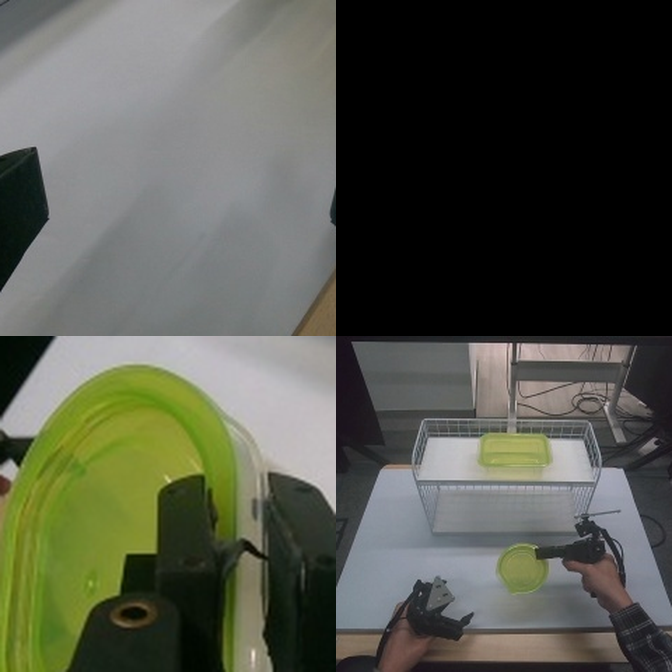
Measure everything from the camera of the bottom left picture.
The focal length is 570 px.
Q1. which of the spot at pixel (x=137, y=358) and the spot at pixel (x=313, y=665) does the camera see from farther away
A1. That would be the spot at pixel (x=137, y=358).

Q2. which of the spot at pixel (x=310, y=557) and the spot at pixel (x=176, y=340) does the camera see from farther away
A2. That would be the spot at pixel (x=176, y=340).

Q3. which of the spot at pixel (x=166, y=358) and the spot at pixel (x=48, y=384) does the camera see from farther away
A3. That would be the spot at pixel (x=48, y=384).

Q4. Compute the depth of the spot at pixel (x=1, y=489) in camera coordinates.
A4. Roughly 0.334 m.

Q5. Please determine how far apart the spot at pixel (x=137, y=358) and the spot at pixel (x=166, y=358) are.
A5. Around 0.034 m.

Q6. Distance between the spot at pixel (x=313, y=665) and the spot at pixel (x=310, y=557) please
A6. Somewhere around 0.016 m.

